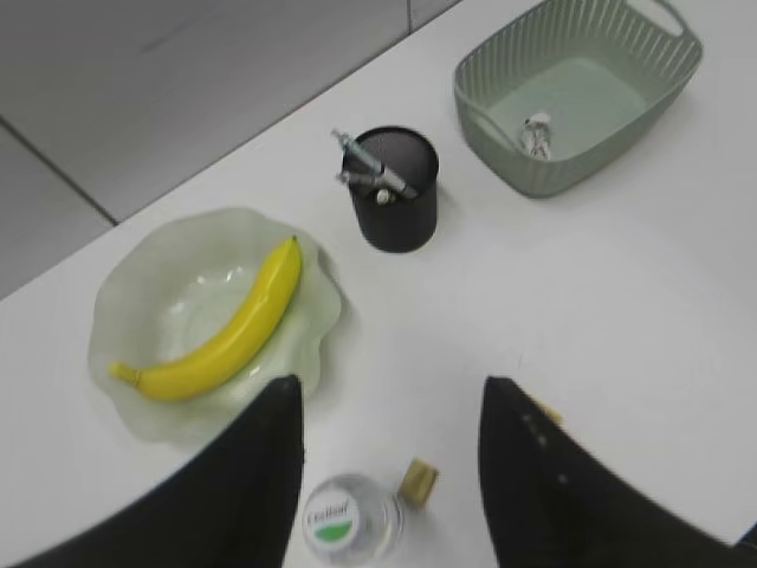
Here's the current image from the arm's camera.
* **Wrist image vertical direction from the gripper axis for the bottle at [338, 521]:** Down
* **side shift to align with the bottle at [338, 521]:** 1.0 inches left
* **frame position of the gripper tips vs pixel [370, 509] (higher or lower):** Higher
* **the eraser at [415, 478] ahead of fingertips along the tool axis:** 10.6 inches
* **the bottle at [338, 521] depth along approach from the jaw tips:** 5.5 inches
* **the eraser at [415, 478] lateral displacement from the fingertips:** 1.0 inches right
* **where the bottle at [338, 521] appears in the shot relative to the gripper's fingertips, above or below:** Below
